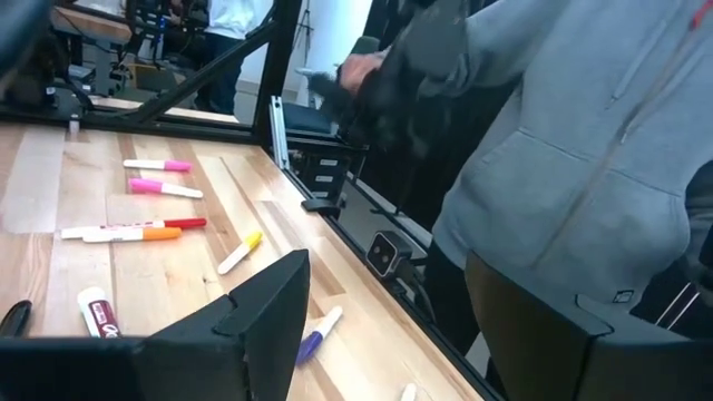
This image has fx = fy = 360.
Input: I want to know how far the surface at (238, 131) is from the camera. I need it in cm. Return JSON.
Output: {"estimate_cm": 73.0}
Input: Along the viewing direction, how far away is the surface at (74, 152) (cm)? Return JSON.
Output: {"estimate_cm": 49.6}
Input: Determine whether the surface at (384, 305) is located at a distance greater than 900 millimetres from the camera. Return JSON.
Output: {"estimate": false}
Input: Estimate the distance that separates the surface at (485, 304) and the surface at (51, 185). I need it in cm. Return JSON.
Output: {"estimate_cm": 50.9}
